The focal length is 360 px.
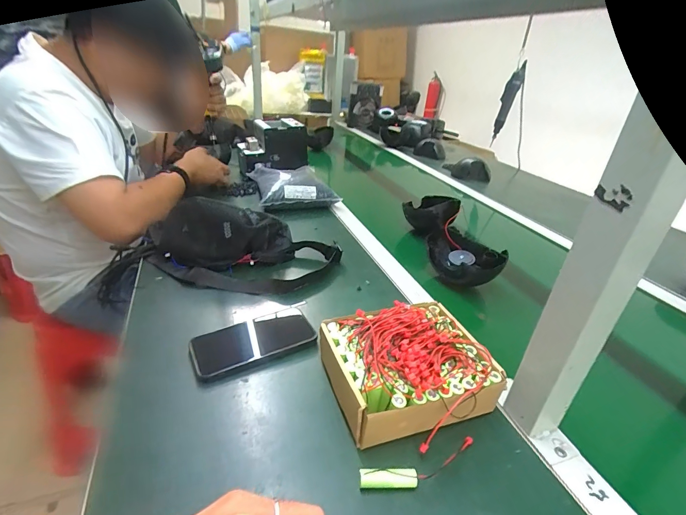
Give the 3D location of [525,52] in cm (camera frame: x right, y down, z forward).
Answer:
(55.7, -62.7, 110.4)

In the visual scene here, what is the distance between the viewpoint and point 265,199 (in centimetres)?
79.8

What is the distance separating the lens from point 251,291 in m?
0.562

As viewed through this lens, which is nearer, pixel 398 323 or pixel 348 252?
pixel 398 323

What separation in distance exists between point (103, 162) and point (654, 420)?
1109 mm

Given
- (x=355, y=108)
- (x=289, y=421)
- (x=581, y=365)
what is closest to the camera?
(x=581, y=365)

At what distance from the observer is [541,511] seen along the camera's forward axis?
0.308 metres

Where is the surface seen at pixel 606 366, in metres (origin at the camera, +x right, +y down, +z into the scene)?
(0.493, 0.203, 0.674)

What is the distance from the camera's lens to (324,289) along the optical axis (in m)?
0.577

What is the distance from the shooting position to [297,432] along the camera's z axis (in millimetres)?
358

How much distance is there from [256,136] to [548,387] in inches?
36.42

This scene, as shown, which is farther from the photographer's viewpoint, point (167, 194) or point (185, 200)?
point (167, 194)

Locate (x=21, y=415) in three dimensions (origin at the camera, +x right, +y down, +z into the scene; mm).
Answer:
(-1038, 510, 1165)

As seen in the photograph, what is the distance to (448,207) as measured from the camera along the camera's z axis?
770 mm

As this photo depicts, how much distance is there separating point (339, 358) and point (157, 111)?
3.621 feet

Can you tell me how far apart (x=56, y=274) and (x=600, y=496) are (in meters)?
0.986

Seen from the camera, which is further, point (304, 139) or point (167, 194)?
point (304, 139)

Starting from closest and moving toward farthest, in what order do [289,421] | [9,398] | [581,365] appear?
1. [581,365]
2. [289,421]
3. [9,398]

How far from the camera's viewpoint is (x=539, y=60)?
1124 millimetres

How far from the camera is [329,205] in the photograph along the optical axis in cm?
86.0

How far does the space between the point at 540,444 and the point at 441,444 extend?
0.103 m

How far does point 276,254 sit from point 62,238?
0.482 meters

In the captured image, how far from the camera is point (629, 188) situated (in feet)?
0.847
